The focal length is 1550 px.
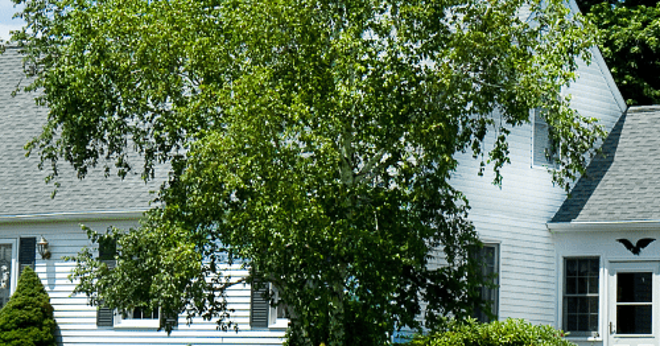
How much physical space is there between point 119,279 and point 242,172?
2760 mm

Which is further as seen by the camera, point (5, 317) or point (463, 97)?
point (5, 317)

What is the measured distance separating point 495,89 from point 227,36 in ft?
12.7

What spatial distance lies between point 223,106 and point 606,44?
17.7 m

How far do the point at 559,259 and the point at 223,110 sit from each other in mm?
9631

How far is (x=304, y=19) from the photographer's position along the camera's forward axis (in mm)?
21222

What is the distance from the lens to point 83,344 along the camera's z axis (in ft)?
97.0

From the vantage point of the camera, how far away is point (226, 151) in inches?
800

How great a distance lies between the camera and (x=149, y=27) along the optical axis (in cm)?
2119

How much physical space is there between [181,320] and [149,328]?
795 mm

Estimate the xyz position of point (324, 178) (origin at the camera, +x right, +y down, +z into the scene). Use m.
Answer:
(-0.08, 0.08, 20.90)

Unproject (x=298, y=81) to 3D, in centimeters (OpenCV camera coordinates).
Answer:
(-42, -125, 2126)

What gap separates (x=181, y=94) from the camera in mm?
22157

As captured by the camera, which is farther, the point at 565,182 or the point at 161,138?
the point at 565,182

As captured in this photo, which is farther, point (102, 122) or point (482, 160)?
point (482, 160)

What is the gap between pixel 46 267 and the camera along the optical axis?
3049cm

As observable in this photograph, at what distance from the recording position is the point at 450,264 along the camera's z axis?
921 inches

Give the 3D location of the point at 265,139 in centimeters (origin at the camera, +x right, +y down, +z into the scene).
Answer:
(-84, -44, 2054)

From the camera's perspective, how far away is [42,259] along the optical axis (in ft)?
100

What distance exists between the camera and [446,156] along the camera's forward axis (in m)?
22.0

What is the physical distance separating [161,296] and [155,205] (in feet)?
17.5
